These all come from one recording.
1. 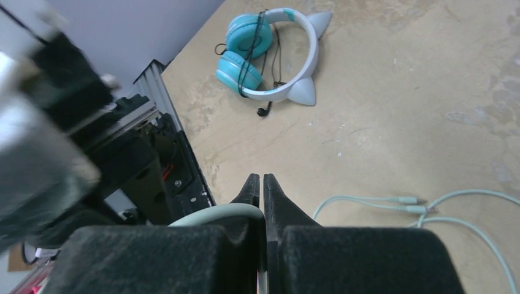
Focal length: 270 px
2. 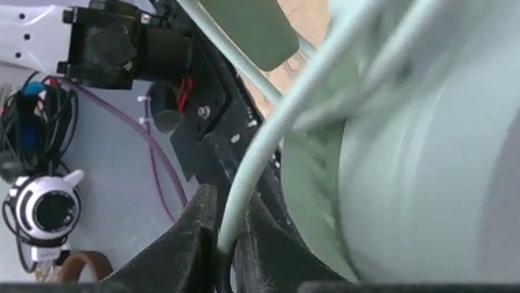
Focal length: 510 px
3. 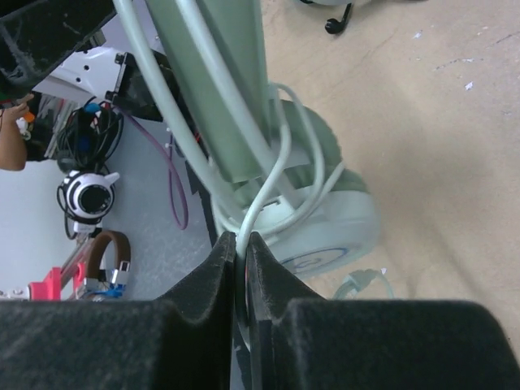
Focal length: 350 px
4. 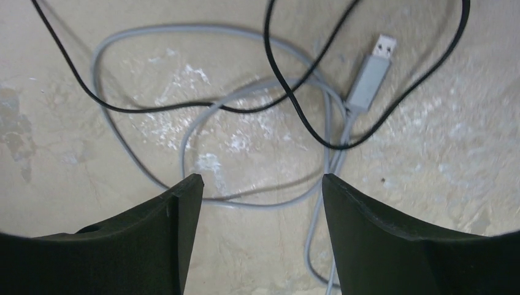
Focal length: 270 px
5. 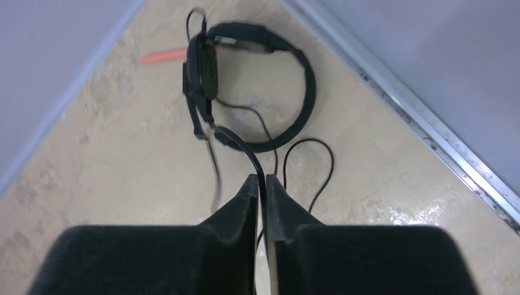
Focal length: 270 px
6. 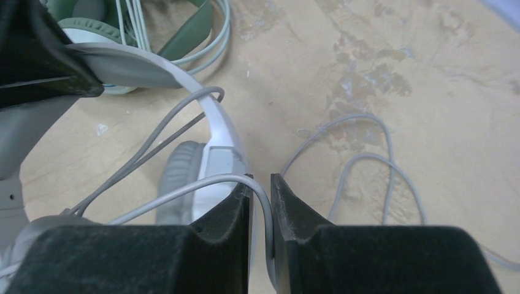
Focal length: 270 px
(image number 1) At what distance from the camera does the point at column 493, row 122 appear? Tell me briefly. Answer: 0.305 m, roughly.
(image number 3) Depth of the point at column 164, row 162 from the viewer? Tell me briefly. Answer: Roughly 0.638 m.
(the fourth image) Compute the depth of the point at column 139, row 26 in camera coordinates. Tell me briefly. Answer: Maybe 0.199 m.
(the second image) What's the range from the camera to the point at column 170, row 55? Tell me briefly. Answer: It's 0.537 m away.
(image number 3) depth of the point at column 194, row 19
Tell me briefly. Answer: Its depth is about 0.131 m.
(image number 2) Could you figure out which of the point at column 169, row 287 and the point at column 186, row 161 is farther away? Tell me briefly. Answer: The point at column 186, row 161, by depth.
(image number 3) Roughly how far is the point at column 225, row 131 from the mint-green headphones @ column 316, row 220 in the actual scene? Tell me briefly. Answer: Around 0.060 m, point to point.
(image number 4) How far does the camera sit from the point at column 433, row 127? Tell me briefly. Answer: 0.180 m from the camera.
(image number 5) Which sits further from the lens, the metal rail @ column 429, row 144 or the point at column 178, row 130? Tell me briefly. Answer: The point at column 178, row 130, it's more distant.
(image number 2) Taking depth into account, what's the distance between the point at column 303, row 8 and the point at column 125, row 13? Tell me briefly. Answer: Straight line: 0.179 m.
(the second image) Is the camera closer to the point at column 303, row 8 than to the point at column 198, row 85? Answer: Yes.
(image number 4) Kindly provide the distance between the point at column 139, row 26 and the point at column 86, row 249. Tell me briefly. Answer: Looks like 0.195 m.
